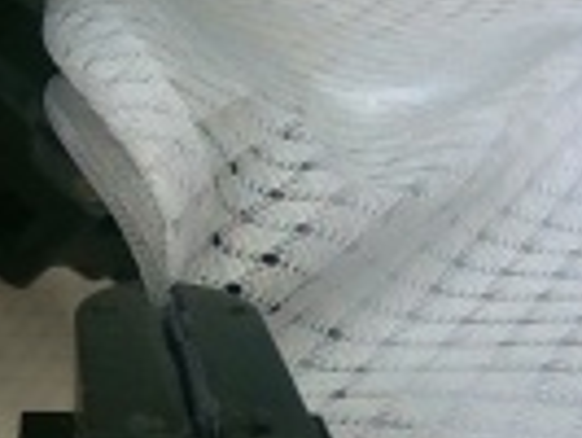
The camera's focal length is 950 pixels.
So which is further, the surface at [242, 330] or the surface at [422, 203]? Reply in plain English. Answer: The surface at [422, 203], it's more distant.
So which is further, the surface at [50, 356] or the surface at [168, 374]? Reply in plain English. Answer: The surface at [50, 356], it's more distant.
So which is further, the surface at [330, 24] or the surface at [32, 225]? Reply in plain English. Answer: The surface at [330, 24], it's more distant.
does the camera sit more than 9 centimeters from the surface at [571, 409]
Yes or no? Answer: yes
